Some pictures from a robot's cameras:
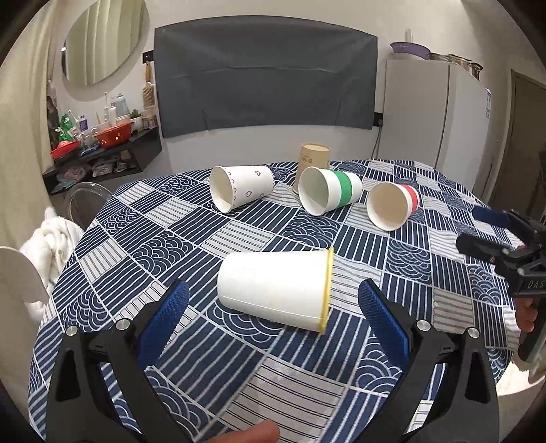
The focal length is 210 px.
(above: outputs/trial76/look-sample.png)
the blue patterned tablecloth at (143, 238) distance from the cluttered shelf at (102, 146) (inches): 25
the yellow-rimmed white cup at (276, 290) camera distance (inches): 6
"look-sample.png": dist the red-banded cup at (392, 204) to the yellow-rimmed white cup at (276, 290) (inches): 9
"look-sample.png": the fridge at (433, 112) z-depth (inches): 25
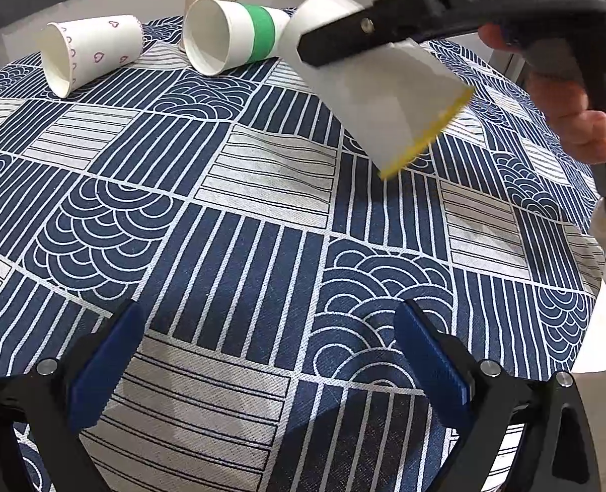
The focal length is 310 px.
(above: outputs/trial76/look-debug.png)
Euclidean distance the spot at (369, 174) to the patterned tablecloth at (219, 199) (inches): 4
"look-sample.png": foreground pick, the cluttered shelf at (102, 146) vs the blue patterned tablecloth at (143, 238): blue patterned tablecloth
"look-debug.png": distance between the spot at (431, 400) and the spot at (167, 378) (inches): 4
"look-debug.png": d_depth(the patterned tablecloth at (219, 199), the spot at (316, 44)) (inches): 2
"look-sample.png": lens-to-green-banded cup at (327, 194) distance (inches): 12
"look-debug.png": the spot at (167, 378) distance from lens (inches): 4
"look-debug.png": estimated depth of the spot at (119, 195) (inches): 6
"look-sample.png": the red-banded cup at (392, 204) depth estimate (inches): 11
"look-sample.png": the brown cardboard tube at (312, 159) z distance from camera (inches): 13
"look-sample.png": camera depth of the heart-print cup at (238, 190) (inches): 12
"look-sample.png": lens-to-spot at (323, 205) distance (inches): 12
